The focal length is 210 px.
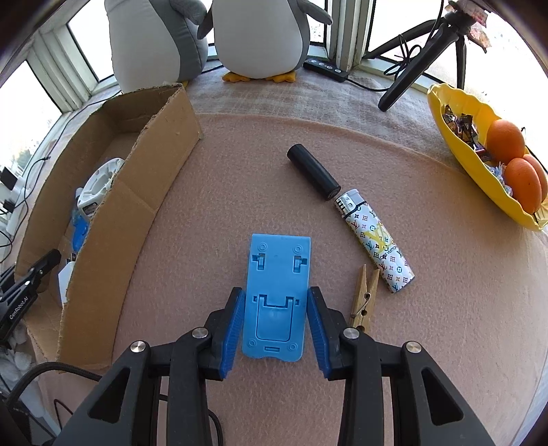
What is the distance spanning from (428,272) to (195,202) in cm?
20.2

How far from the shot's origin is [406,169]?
0.169 m

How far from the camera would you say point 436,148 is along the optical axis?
18.0 centimetres

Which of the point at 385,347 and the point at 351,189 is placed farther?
the point at 351,189

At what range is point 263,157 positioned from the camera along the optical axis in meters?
0.180

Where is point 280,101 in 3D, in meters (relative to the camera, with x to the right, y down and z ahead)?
(0.006, -0.162, 0.213)

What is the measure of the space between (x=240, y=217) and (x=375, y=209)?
0.354 ft

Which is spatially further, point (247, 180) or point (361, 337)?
point (247, 180)

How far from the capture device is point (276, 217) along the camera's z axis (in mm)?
159

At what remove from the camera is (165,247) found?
0.157 m

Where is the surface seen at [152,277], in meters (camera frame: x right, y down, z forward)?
(-0.099, 0.032, 0.149)

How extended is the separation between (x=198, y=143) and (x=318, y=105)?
141 mm

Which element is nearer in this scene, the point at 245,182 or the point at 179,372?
the point at 179,372

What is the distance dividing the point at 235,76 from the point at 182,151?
16.3 centimetres

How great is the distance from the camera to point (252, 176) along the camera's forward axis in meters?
0.173

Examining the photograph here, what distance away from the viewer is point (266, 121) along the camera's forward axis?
0.196 meters

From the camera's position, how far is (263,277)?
0.391 feet
